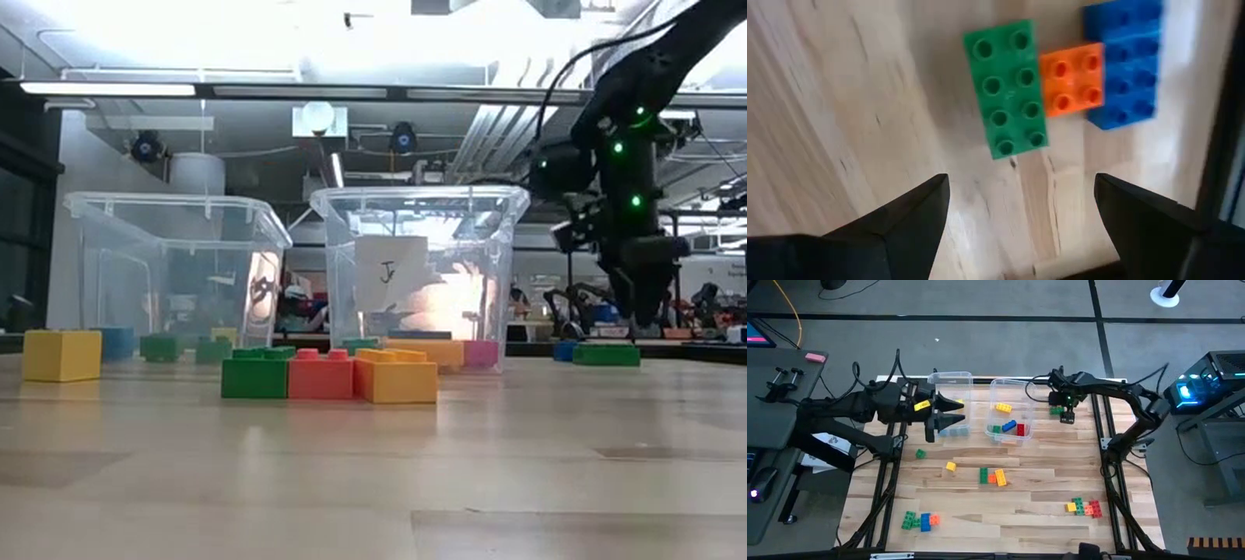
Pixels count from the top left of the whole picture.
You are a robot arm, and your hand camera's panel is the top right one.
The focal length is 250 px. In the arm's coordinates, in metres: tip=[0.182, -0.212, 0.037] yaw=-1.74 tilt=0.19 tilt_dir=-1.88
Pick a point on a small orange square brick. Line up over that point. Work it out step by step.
Small orange square brick: pixel (1071, 76)
Going straight down, the gripper lands at: (1011, 157)
Error right in the image: about 0.032 m
Error up in the image: about 0.040 m
Image right, in the arm's axes = (cos(yaw), sin(yaw)) = (cos(-1.74), sin(-1.74)) = (-0.168, -0.986)
Image up, in the arm's axes = (-sin(yaw), cos(yaw)) = (0.986, -0.168)
Move = error right * image right + error up * image up = 0.032 * (-0.168, -0.986) + 0.040 * (0.986, -0.168) = (0.034, -0.038) m
New position = tip + move = (0.182, -0.212) + (0.034, -0.038) = (0.216, -0.250) m
Length of the move = sqrt(0.034^2 + (-0.038)^2) = 0.051 m
Lined up to begin with (within 0.02 m)? 0.051 >= 0.02, so no
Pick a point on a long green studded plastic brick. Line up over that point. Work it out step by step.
Long green studded plastic brick: pixel (1005, 88)
Going straight down, the gripper lands at: (1011, 157)
Error right in the image: about -0.003 m
Error up in the image: about 0.036 m
Image right, in the arm's axes = (cos(yaw), sin(yaw)) = (cos(-1.74), sin(-1.74)) = (-0.168, -0.986)
Image up, in the arm's axes = (-sin(yaw), cos(yaw)) = (0.986, -0.168)
Move = error right * image right + error up * image up = -0.003 * (-0.168, -0.986) + 0.036 * (0.986, -0.168) = (0.036, -0.003) m
New position = tip + move = (0.182, -0.212) + (0.036, -0.003) = (0.218, -0.215) m
Length of the move = sqrt(0.036^2 + (-0.003)^2) = 0.036 m
Lined up to begin with (within 0.02 m)? 0.036 >= 0.02, so no
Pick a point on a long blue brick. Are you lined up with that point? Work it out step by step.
Long blue brick: pixel (1127, 63)
Going straight down, the gripper lands at: (1011, 157)
Error right in the image: about 0.062 m
Error up in the image: about 0.046 m
Image right, in the arm's axes = (cos(yaw), sin(yaw)) = (cos(-1.74), sin(-1.74)) = (-0.168, -0.986)
Image up, in the arm's axes = (-sin(yaw), cos(yaw)) = (0.986, -0.168)
Move = error right * image right + error up * image up = 0.062 * (-0.168, -0.986) + 0.046 * (0.986, -0.168) = (0.035, -0.069) m
New position = tip + move = (0.182, -0.212) + (0.035, -0.069) = (0.217, -0.281) m
Length of the move = sqrt(0.035^2 + (-0.069)^2) = 0.077 m
Lined up (within 0.02 m)? 0.077 >= 0.02, so no
